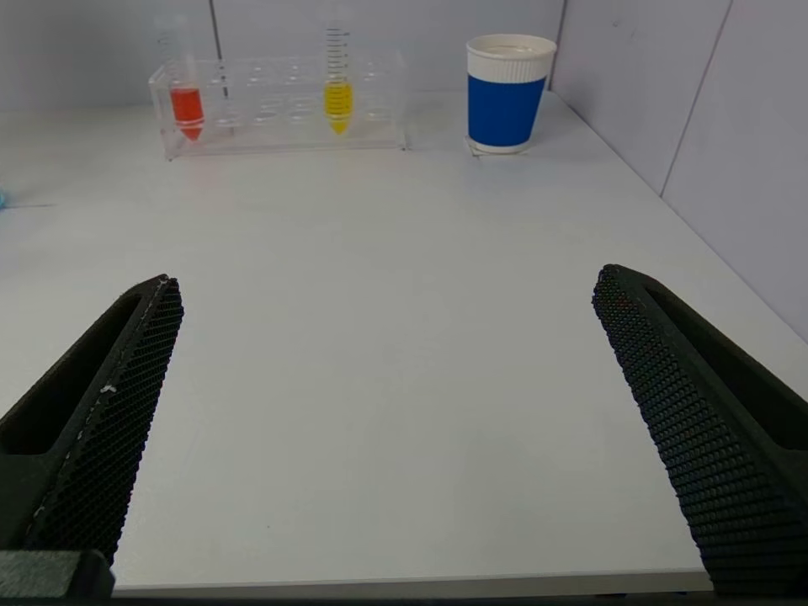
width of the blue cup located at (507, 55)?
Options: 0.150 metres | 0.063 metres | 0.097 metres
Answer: 0.063 metres
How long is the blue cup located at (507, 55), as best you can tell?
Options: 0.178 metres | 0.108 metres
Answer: 0.108 metres
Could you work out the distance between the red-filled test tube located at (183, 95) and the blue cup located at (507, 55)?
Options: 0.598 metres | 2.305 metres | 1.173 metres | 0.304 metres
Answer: 0.304 metres
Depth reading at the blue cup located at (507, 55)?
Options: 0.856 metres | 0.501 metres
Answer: 0.501 metres
